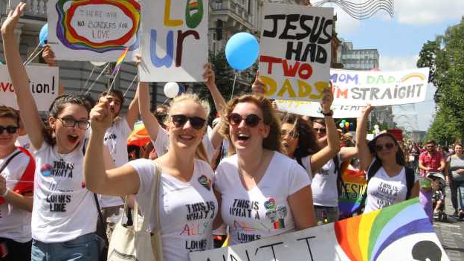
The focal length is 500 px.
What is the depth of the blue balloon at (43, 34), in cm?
699.0
